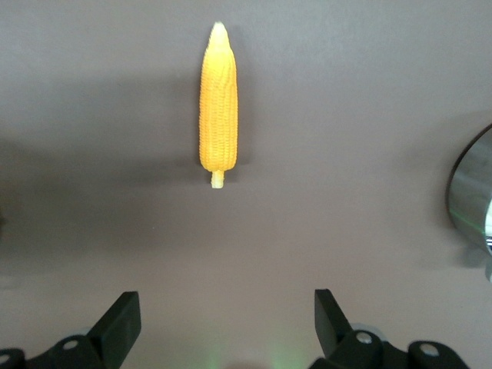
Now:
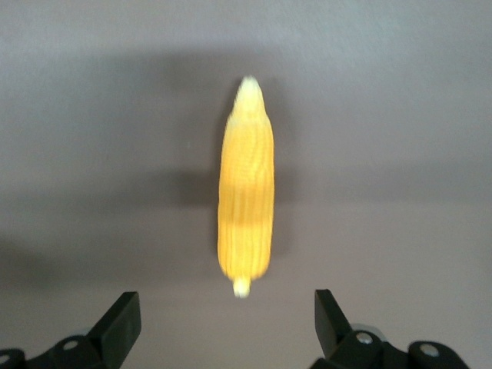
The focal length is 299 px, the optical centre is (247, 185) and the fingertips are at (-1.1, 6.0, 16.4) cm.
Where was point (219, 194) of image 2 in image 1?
[199, 106]
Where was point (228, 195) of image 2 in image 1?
[205, 103]
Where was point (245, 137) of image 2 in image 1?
[216, 62]
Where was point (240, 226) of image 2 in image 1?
[214, 126]
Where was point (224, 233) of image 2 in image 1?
[204, 134]
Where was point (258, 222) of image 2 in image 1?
[227, 122]
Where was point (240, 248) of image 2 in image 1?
[214, 143]
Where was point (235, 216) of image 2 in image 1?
[210, 118]
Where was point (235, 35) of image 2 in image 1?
out of view
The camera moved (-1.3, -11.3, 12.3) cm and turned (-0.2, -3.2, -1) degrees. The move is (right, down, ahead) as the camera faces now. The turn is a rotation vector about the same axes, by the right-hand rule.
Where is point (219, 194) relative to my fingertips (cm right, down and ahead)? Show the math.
Match in image 1: (199, 106)
Lens distortion: small
Without the rotation = (199, 106) rotated by (0.2, 3.2, 1) degrees = (217, 105)
Shift in y = 105 − 194 = -89 px
Pixels from centre = 105 − 185 = -80 px
Depth = (focal length × move down − pixels from centre × move ahead) / shift = (299 × (-11.3) − (-80) × 12.3) / (-89) = (-3378.7 − (-984)) / (-89) = -2394.7 / (-89) = 26.9 cm
Right of the camera = (x − centre x) × depth / focal length = (219 − 247) × 26.9 / 299 = -2.5 cm
Down from the camera = (y − centre y) × depth / focal length = (194 − 185) × 26.9 / 299 = 0.8 cm
From the fingertips = (right, down, depth) − fingertips = (-2.5, 0.8, 26.9) − (-1.1, 6.0, 16.4) = (-1.4, -5.2, 10.5) cm
Between the fingers? no
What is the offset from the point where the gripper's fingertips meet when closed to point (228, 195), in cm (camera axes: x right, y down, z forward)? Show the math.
Match in image 1: (205, 103)
Lens distortion: small
Without the rotation = (205, 103) rotated by (0.2, 3.2, 1) degrees = (223, 102)
Shift in y = 102 − 195 = -93 px
Pixels from centre = 102 − 185 = -83 px
Depth = (focal length × move down − pixels from centre × move ahead) / shift = (299 × (-11.3) − (-83) × 12.3) / (-93) = (-3378.7 − (-1020.9)) / (-93) = -2357.8 / (-93) = 25.4 cm
Right of the camera = (x − centre x) × depth / focal length = (228 − 247) × 25.4 / 299 = -1.6 cm
Down from the camera = (y − centre y) × depth / focal length = (195 − 185) × 25.4 / 299 = 0.8 cm
From the fingertips = (right, down, depth) − fingertips = (-1.6, 0.8, 25.4) − (-1.1, 6.0, 16.4) = (-0.5, -5.2, 9.0) cm
Between the fingers? no
